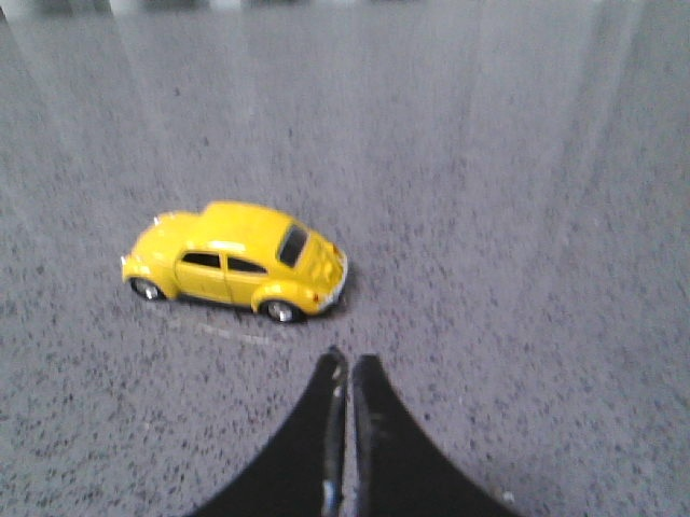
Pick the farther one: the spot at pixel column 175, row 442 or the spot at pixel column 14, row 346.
the spot at pixel column 14, row 346
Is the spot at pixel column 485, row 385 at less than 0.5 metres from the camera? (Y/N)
Y
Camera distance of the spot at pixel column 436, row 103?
approximately 0.408 metres
